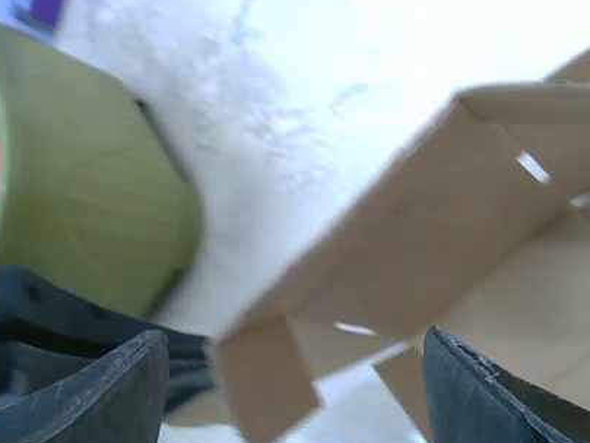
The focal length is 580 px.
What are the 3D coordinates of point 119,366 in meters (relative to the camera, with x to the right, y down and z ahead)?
(-0.035, 0.029, 0.114)

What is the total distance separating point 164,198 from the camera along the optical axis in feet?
1.411

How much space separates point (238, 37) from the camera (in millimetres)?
478

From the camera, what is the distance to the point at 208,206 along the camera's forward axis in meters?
0.467

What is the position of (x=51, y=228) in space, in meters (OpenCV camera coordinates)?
(-0.150, 0.005, 0.355)

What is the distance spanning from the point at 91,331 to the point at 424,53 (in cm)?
25.1

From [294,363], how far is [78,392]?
0.388 feet

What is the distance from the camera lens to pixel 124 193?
1.316ft

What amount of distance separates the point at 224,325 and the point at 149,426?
305 mm

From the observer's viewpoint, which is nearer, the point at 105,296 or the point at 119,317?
the point at 119,317

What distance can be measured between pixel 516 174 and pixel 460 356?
0.382 feet

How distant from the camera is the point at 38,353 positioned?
0.193 m

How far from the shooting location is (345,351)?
0.833 feet

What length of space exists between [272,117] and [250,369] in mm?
269

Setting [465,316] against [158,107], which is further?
[158,107]

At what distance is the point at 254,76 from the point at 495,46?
0.194 m

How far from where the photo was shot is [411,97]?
0.355 metres

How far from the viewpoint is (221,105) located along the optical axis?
1.568ft

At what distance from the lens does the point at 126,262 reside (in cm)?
41.0

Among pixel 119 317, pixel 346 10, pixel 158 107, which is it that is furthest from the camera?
pixel 158 107

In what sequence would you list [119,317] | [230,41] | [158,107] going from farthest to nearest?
1. [158,107]
2. [230,41]
3. [119,317]

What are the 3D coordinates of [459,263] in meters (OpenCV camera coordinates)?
(0.072, 0.019, 0.252)
